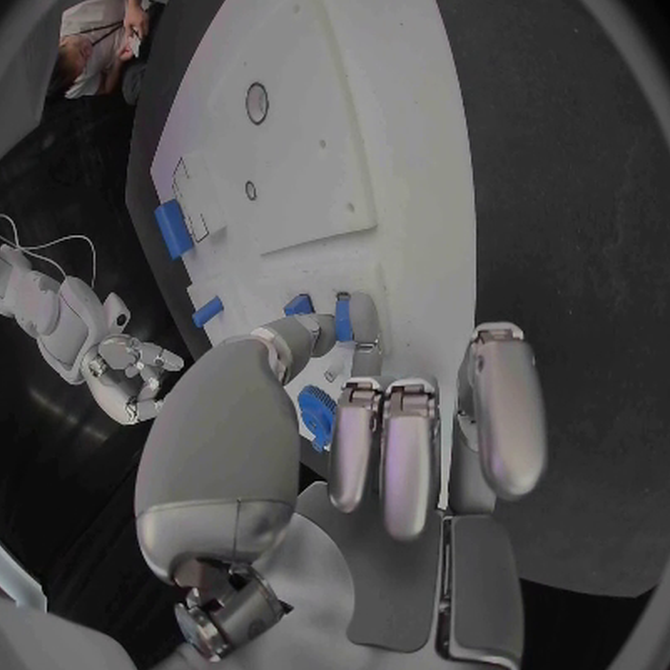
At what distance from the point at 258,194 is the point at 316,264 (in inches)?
2.32

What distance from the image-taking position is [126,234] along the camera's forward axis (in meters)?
0.66

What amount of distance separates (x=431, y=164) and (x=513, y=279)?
0.187ft

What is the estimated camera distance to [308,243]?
0.482 ft

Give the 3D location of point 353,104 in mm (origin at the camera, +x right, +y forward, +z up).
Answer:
(10, 90, 91)

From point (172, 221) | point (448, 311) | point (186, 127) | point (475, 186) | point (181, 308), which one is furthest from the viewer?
point (181, 308)

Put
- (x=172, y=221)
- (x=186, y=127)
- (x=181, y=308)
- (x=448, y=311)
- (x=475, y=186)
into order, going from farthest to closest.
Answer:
(x=181, y=308), (x=172, y=221), (x=186, y=127), (x=448, y=311), (x=475, y=186)

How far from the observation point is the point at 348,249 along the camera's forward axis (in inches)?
5.24

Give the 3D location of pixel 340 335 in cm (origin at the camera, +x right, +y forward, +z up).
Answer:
(0.3, 13.4, 0.0)

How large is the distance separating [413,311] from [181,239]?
27.5cm

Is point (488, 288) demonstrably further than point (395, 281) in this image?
No

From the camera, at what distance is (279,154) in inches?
4.63

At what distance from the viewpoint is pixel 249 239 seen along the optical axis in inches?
7.06

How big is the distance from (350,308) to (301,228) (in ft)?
0.17

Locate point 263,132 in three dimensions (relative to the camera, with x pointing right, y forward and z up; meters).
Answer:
(-0.043, 0.116, 0.102)

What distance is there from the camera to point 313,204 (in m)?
0.12

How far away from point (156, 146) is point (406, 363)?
379 millimetres

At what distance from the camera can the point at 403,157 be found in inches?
3.64

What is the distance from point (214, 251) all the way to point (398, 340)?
21.0 cm

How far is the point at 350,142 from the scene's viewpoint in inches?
3.76

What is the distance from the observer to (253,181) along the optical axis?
0.14 metres

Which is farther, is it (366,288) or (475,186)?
(366,288)

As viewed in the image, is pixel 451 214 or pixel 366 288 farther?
pixel 366 288
